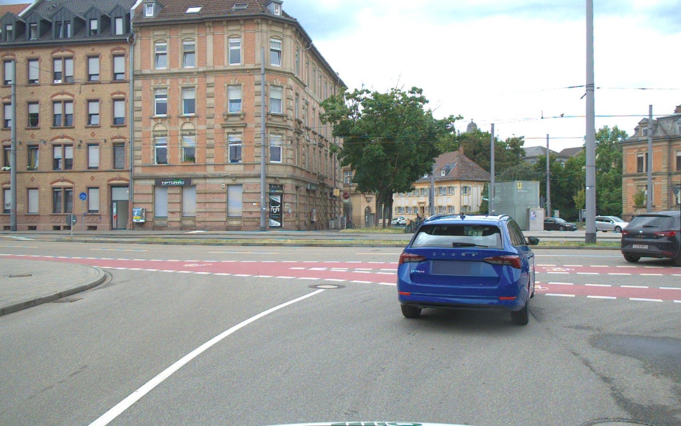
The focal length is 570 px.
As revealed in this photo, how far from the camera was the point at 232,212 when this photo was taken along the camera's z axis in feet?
143

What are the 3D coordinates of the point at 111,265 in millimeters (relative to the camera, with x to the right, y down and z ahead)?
(-7493, 1700, 18262)

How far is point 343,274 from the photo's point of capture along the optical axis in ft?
46.1

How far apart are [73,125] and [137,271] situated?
112 feet

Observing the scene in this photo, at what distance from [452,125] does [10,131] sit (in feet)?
117

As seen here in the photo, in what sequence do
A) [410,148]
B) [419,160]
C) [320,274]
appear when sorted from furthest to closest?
[419,160] → [410,148] → [320,274]

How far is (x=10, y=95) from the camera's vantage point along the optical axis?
4663 centimetres

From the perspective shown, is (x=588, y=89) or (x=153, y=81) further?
(x=153, y=81)

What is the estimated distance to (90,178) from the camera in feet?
149

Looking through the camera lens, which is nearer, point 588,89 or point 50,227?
point 588,89

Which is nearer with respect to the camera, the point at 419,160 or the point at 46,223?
the point at 46,223

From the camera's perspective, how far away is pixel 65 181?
150 feet

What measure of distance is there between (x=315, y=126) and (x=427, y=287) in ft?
155

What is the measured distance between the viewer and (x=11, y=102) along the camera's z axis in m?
46.6

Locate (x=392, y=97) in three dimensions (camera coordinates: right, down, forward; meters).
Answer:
(3.47, -7.89, 42.48)

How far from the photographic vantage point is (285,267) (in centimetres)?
1597

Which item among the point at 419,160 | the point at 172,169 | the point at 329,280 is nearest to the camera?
the point at 329,280

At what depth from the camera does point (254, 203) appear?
42.9 metres

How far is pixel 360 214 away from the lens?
250ft

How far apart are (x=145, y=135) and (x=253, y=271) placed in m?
32.8

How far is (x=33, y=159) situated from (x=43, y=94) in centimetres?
511

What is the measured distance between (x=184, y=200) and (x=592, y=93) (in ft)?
102

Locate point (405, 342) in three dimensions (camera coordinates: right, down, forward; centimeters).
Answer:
(70, 150, 680)
